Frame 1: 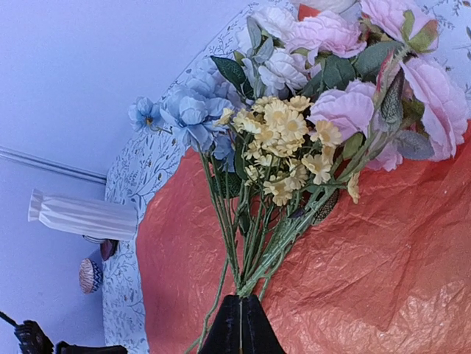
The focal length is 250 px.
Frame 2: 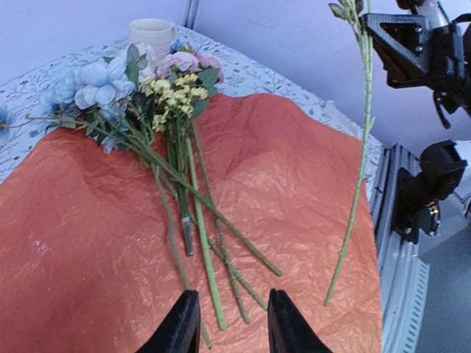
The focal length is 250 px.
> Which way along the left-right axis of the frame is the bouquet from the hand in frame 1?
right
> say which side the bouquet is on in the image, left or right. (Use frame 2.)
left
